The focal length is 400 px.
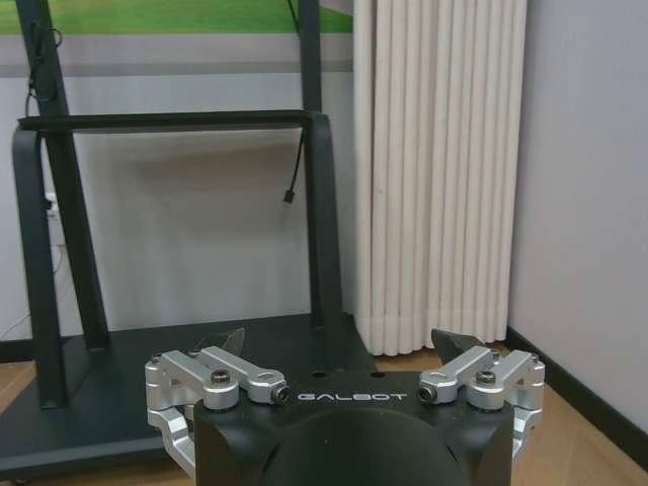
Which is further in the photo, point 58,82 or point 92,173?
point 92,173

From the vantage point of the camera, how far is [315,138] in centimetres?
73.5

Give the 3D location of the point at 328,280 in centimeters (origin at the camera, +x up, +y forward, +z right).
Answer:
(-6.7, 75.9, 1.8)

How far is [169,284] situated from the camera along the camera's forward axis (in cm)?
101.3

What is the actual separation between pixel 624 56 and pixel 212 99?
0.794 m

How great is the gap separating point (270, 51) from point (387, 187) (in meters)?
0.413

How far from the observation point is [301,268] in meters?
1.044

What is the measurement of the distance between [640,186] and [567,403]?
18.01 inches

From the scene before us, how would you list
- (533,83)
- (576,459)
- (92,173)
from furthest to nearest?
(92,173) → (533,83) → (576,459)

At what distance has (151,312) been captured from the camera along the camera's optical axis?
1.025 metres

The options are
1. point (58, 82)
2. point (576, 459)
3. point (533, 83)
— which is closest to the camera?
point (576, 459)

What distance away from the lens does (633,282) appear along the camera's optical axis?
65.8 centimetres

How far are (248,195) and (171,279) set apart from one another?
29.4cm

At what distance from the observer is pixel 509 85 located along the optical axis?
0.841 m

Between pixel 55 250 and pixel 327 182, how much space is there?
69.9cm

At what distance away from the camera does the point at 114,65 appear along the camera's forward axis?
0.871 m

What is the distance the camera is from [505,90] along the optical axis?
0.842m

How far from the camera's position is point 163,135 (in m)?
0.918

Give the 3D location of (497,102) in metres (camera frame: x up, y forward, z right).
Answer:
(0.309, 0.846, 0.384)

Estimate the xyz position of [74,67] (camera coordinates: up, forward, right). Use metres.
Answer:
(0.394, 0.863, -0.538)

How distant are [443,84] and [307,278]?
564 mm

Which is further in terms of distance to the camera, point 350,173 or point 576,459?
point 350,173

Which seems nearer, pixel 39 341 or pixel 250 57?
pixel 39 341
